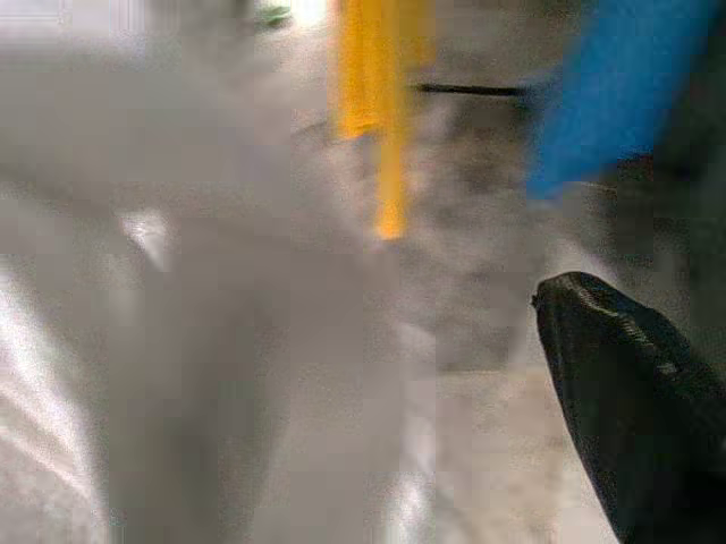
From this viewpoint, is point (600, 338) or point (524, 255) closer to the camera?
point (600, 338)

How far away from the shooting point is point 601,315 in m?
0.077

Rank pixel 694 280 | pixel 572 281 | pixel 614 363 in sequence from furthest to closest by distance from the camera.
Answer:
pixel 694 280 → pixel 572 281 → pixel 614 363

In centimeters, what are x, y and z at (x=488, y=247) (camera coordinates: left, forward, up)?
(-23.9, 87.9, 3.9)

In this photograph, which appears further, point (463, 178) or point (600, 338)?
point (463, 178)

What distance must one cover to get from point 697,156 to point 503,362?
501 mm

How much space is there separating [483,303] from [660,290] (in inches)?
12.44

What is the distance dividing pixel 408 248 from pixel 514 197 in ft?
0.793

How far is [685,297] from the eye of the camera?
814 mm

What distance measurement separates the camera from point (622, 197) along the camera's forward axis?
2.997 feet

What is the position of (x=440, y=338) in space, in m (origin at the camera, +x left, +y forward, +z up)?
(-0.139, 0.822, -0.124)

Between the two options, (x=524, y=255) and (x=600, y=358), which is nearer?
(x=600, y=358)

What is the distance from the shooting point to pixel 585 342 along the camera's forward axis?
0.260ft

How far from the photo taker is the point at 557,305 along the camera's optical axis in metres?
0.095

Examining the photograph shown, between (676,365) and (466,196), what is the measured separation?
0.898 meters

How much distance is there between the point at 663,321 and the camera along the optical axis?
0.073m

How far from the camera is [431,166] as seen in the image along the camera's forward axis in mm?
977

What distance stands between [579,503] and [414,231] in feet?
1.714

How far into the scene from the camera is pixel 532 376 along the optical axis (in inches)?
30.99

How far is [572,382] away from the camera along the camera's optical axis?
0.269ft

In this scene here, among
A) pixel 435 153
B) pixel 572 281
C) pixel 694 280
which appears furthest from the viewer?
pixel 435 153

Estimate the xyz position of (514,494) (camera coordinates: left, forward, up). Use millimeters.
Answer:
(-229, 696, -341)

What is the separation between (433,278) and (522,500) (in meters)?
0.385
